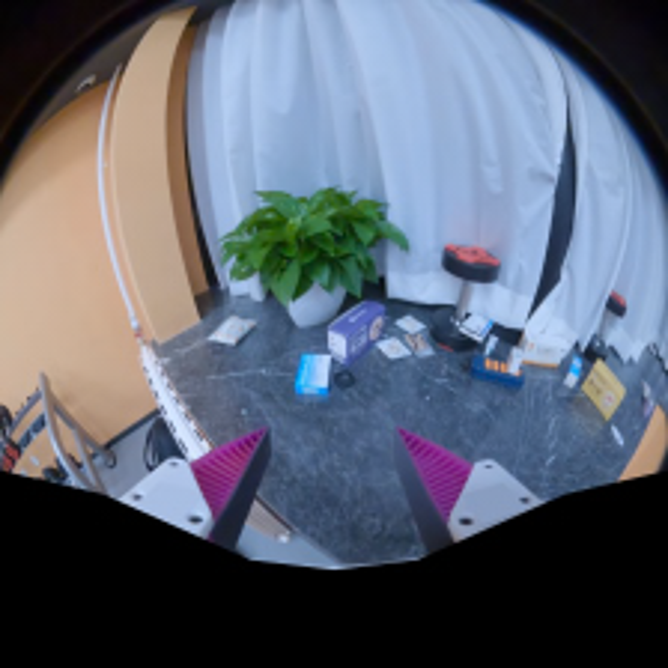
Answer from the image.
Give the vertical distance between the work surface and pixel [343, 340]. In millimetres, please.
Approximately 78 millimetres
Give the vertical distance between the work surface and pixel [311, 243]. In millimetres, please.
Approximately 293 millimetres
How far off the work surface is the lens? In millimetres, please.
Approximately 466 millimetres
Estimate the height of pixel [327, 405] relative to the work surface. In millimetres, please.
Approximately 0 millimetres
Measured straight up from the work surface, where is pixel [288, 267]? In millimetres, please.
Approximately 243 millimetres
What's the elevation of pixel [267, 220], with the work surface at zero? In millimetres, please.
Approximately 336 millimetres
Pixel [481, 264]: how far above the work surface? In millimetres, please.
Approximately 260 millimetres
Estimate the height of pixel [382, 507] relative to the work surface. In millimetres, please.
Approximately 0 millimetres
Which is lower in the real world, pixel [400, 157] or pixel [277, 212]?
Pixel [277, 212]
